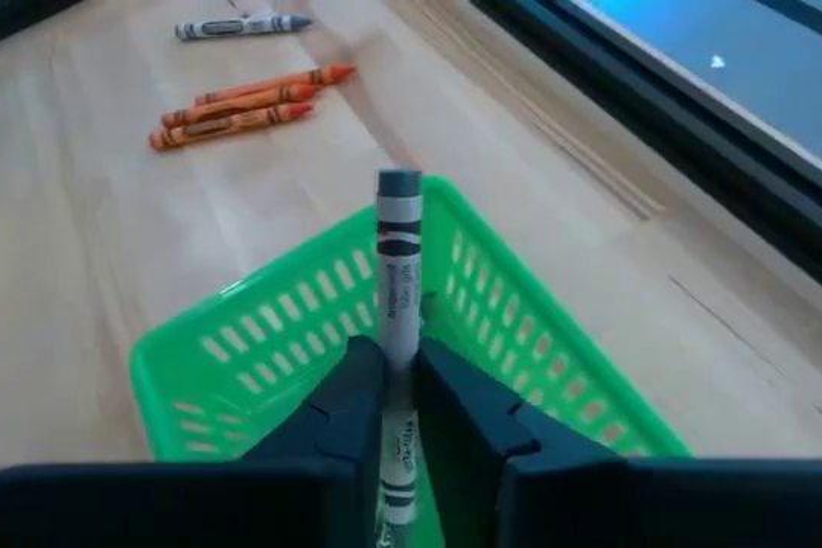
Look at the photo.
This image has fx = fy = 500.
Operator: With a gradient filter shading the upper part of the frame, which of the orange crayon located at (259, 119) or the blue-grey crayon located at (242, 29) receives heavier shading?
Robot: the blue-grey crayon
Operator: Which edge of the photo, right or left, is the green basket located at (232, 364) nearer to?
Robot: left
